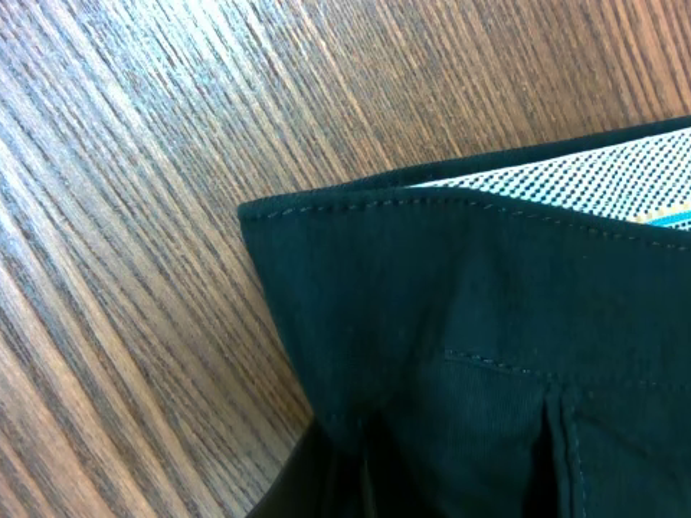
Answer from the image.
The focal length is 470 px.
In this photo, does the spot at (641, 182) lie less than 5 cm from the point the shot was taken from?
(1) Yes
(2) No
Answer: 2
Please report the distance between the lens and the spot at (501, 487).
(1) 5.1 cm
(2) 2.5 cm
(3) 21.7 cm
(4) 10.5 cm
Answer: 4
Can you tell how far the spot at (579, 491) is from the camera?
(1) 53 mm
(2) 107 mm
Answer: 2
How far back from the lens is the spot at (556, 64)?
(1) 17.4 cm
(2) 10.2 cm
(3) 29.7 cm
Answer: 2
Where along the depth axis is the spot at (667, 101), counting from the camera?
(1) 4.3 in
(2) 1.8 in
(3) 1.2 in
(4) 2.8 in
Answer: 1
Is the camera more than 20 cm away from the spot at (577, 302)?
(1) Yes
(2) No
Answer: 2
